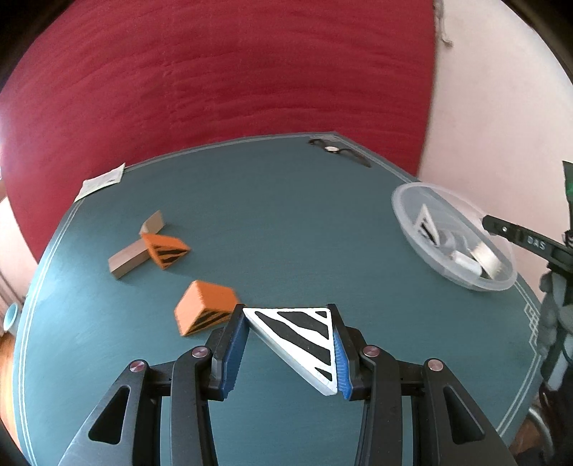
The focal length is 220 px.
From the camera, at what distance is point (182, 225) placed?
0.270 metres

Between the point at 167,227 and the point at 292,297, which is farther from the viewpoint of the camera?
the point at 167,227

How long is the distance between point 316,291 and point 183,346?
0.422 ft

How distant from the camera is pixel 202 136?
0.507m

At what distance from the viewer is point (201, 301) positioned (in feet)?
0.519

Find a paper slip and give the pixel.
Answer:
(102,183)

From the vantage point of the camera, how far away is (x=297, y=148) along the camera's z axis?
0.489m

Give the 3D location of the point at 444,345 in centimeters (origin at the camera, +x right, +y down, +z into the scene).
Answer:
(14.6, 8.7, 15.7)

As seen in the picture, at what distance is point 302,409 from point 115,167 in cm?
67.1

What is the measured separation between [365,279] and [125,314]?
0.246 metres

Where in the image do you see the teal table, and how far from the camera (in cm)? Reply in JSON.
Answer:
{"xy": [272, 215], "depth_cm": 28.7}

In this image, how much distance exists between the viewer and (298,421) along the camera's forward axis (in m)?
0.121

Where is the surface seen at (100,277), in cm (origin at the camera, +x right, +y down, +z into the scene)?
(-23.1, 3.2, 19.8)

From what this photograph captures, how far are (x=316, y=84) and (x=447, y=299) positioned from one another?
637 mm

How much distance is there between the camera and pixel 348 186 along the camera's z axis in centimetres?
35.6

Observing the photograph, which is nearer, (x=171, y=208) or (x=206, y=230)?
(x=206, y=230)

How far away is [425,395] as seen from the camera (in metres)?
0.052

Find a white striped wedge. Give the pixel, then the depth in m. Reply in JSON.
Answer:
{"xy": [428, 224], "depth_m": 0.243}

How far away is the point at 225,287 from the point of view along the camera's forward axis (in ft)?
0.626

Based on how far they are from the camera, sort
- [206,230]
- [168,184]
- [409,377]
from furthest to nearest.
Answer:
1. [168,184]
2. [206,230]
3. [409,377]

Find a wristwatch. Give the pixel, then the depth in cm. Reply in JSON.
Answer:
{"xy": [337, 149], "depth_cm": 47.9}
